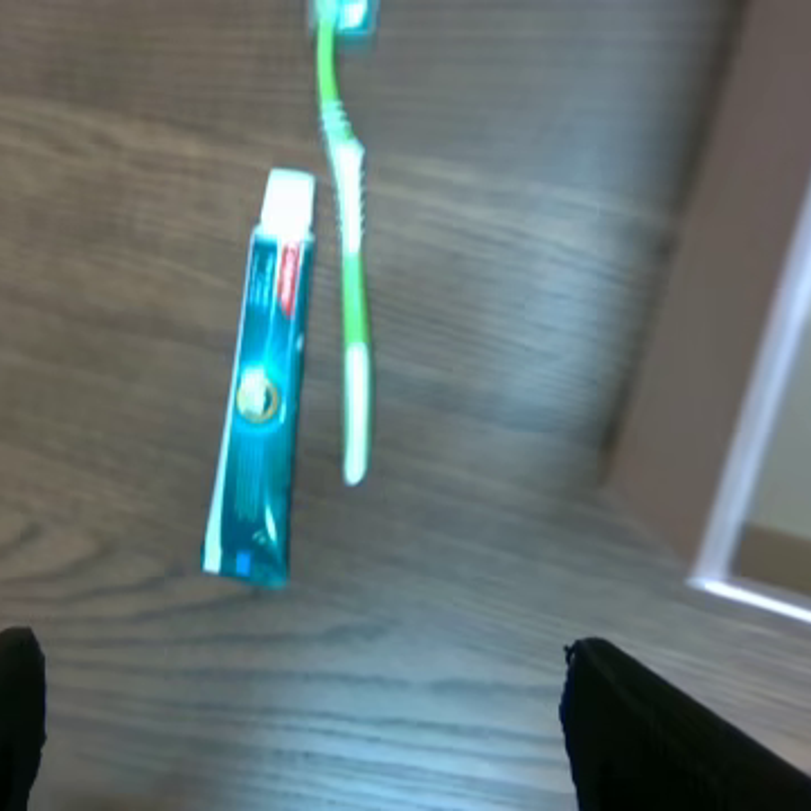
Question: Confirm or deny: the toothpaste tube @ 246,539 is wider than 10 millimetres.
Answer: Yep

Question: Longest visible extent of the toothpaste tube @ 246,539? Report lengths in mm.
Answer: 146 millimetres

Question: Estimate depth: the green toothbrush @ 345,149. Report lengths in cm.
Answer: 25.3 centimetres

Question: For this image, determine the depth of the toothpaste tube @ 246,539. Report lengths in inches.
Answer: 10.4 inches

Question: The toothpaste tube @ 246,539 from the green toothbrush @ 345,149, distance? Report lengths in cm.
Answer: 14.2 centimetres

